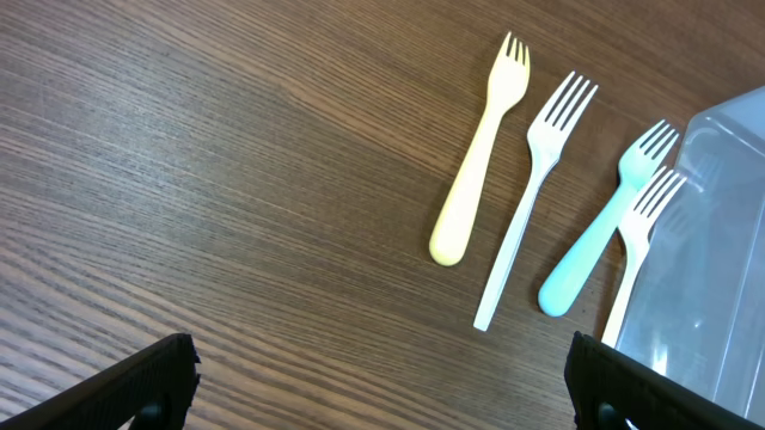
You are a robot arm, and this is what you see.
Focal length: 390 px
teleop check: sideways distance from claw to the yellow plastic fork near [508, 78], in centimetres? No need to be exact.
8 centimetres right.
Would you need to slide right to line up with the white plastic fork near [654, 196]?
Yes.
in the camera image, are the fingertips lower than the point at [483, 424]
No.
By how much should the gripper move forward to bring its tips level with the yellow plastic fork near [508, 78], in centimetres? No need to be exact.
Approx. 19 centimetres.
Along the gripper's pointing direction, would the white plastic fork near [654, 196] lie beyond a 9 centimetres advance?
Yes.
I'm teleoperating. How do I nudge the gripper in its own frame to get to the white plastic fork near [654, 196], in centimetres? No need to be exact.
19 centimetres right; 3 centimetres down; 18 centimetres forward.
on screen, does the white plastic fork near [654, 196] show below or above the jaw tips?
Above.
